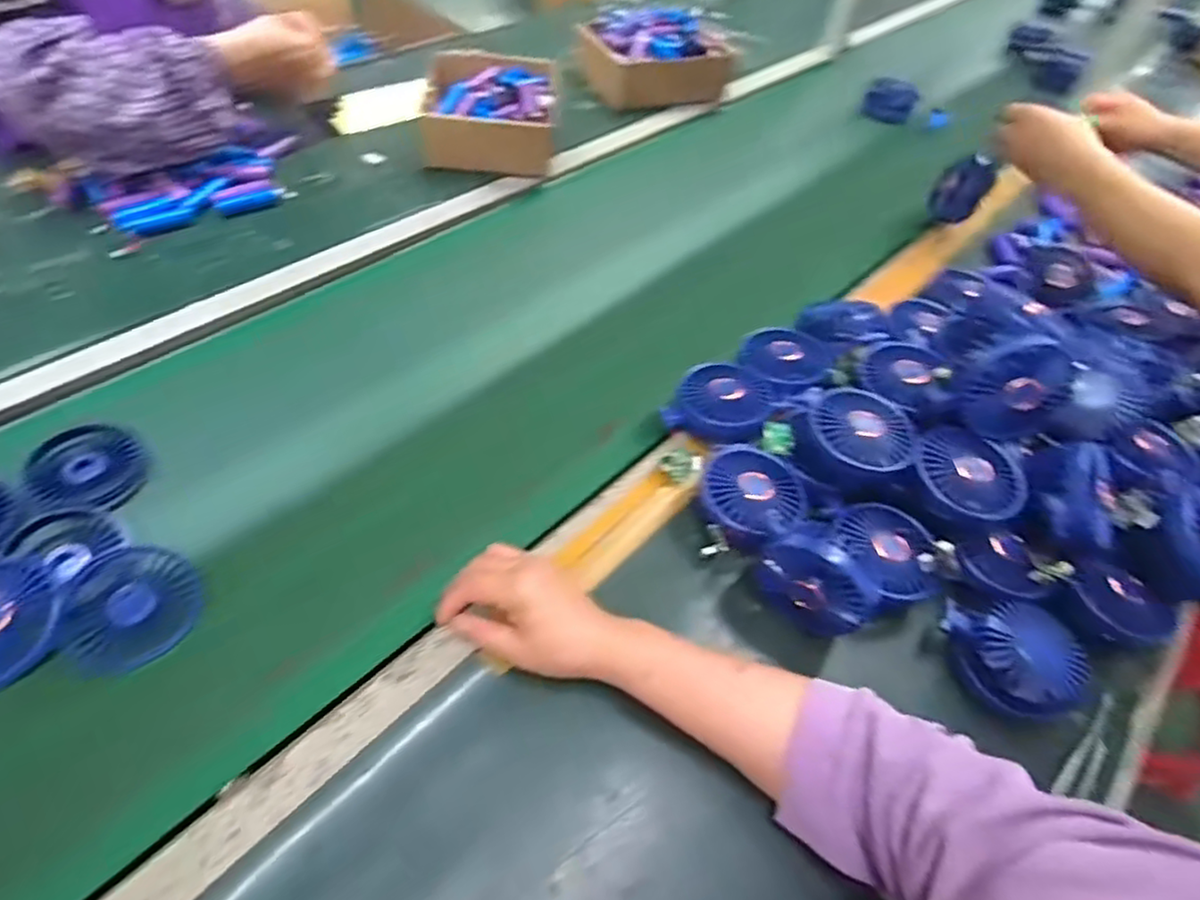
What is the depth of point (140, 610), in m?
0.496
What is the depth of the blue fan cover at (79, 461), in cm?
57.4
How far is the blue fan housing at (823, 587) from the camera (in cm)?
52.3
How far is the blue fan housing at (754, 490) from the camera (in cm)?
58.0
